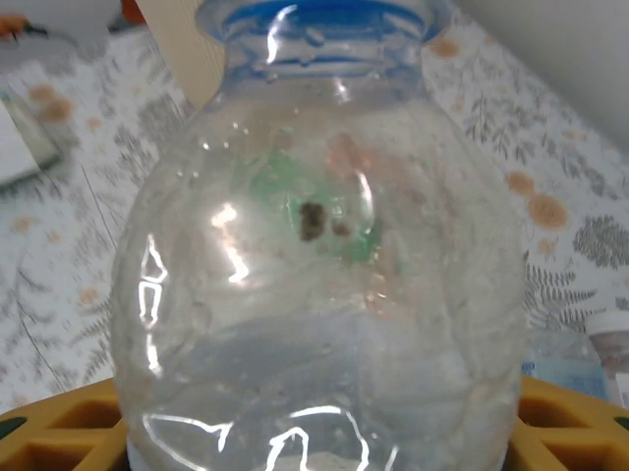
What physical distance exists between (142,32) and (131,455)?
606 mm

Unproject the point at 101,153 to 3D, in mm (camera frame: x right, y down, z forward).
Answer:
(-241, -91, 433)

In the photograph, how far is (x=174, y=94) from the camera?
47.6 cm

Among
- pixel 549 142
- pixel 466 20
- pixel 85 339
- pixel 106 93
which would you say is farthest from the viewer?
pixel 466 20

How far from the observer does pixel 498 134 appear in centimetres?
44.6

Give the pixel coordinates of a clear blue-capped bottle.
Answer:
(314, 294)

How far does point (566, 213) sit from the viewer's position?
397 mm

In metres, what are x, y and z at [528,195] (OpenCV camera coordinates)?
(0.225, -0.041, 0.407)

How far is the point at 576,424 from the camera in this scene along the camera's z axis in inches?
2.50

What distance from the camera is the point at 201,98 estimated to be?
16.23 inches

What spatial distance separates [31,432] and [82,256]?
0.364 meters

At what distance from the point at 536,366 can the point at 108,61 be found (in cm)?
58.6

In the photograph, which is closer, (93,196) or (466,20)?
(93,196)

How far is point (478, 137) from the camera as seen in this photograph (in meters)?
0.444

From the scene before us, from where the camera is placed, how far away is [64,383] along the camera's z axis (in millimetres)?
321

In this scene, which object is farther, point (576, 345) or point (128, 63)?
point (128, 63)

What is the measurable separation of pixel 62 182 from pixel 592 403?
0.482m

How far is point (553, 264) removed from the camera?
1.216 feet
